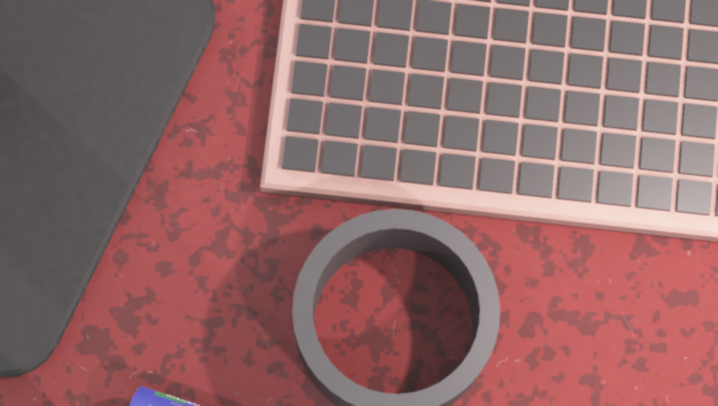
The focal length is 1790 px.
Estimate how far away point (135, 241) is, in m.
0.86
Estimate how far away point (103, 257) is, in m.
0.86
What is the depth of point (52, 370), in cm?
85.1
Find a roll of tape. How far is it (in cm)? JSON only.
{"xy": [411, 238], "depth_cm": 83.8}
